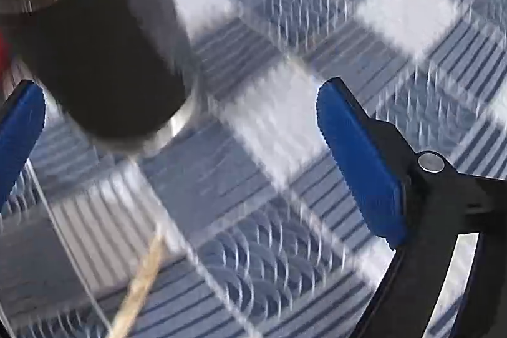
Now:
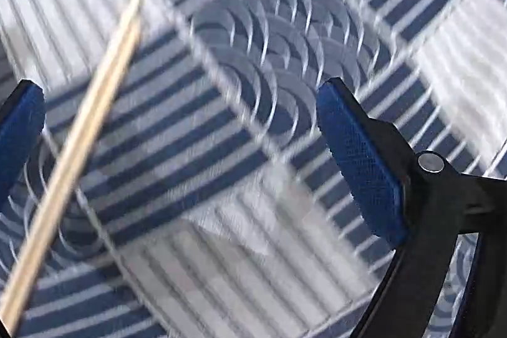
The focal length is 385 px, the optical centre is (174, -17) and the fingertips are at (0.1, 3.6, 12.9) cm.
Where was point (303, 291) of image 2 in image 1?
out of view
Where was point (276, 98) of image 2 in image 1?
[253, 297]
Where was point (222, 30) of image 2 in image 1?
[217, 256]
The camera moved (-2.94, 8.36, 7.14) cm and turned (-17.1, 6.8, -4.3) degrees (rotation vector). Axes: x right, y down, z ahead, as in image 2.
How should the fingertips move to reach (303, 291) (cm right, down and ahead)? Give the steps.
In image 1: out of view, so can't triangulate
Estimated depth ≈ 10.5 cm
Right of the camera ≈ 4.9 cm
Down from the camera ≈ 11.7 cm
Offset = (right, down, depth) - fingertips = (4.9, 11.7, 10.5) - (0.1, 3.6, 12.9) = (4.8, 8.1, -2.4) cm
Between the fingers? no
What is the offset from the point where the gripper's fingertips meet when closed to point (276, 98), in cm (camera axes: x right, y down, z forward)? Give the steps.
In image 1: (253, 297)
Lens distortion: too large to triangulate
Estimated depth ≈ 14.6 cm
Right of the camera ≈ 4.1 cm
Down from the camera ≈ 4.6 cm
Offset = (right, down, depth) - fingertips = (4.1, 4.6, 14.6) - (0.1, 3.6, 12.9) = (4.0, 1.0, 1.7) cm
Between the fingers? maybe
